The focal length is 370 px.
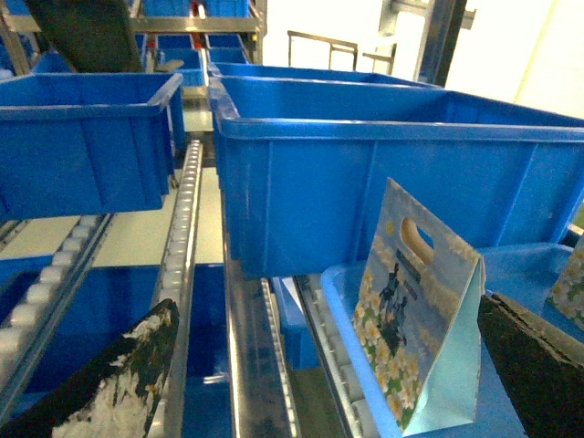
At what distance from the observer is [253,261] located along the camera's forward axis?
38.2cm

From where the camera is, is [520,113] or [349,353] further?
[520,113]

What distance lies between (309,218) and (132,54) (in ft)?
4.255

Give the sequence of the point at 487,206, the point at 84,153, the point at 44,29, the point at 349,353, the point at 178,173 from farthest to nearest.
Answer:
the point at 44,29
the point at 178,173
the point at 84,153
the point at 487,206
the point at 349,353

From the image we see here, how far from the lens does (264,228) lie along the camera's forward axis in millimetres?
366

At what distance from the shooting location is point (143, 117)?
0.528m

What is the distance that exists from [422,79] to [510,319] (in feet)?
2.884

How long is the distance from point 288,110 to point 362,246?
13.37 inches

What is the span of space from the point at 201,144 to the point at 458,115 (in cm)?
61.1

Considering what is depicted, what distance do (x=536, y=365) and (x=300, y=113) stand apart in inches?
24.91

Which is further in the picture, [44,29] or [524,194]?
[44,29]

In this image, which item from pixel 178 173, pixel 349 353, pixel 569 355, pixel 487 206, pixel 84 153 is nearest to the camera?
pixel 569 355

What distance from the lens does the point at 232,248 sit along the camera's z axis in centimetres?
39.6

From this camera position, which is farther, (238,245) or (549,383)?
(238,245)

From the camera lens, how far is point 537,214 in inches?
18.33

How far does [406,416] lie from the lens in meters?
0.254

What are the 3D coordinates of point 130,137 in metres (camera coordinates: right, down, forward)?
(-0.243, -0.132, 0.532)

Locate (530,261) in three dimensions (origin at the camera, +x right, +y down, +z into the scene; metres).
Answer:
(0.289, 0.041, 0.463)

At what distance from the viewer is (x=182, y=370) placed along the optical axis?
13.48 inches

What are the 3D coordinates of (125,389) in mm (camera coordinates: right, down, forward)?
(-35, 32, 73)

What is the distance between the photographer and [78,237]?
0.530 m

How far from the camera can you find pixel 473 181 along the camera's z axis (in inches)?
16.16
